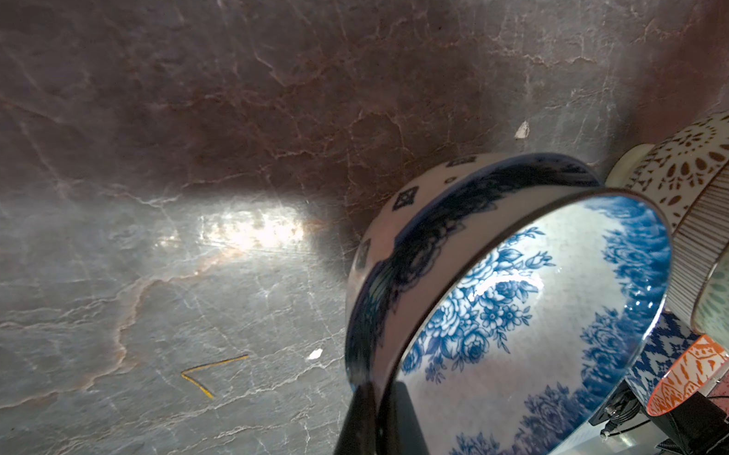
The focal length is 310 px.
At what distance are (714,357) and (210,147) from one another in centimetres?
44.7

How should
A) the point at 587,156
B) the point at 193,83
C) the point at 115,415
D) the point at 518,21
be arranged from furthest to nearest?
the point at 587,156, the point at 115,415, the point at 518,21, the point at 193,83

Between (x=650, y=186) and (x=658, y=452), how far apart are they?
2.635 ft

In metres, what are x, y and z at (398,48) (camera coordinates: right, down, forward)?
(0.014, -0.065, 0.118)

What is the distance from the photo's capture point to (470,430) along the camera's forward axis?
134 millimetres

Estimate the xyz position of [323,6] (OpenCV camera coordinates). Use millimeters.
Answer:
(-14, -70, 105)

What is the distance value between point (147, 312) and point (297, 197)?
0.249 ft

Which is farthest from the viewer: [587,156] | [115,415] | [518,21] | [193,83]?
[587,156]

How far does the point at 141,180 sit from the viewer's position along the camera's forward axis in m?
0.112

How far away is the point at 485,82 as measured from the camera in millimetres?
136

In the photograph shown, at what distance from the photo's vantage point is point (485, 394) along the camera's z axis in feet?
0.473

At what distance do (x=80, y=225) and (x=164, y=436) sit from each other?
116 millimetres

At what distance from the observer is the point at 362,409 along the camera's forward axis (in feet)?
0.268

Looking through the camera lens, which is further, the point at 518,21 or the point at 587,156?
the point at 587,156

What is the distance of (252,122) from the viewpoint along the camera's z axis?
0.376 feet

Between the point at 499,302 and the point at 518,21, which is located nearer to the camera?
the point at 518,21

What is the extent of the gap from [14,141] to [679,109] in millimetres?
321

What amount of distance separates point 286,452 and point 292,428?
2.3 centimetres

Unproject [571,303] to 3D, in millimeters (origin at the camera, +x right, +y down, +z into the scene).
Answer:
(95, 32, 137)

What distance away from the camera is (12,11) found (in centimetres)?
8.5

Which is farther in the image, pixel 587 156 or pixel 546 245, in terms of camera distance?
pixel 587 156

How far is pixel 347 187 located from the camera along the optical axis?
0.451 feet

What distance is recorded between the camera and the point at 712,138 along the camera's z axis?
0.439 ft
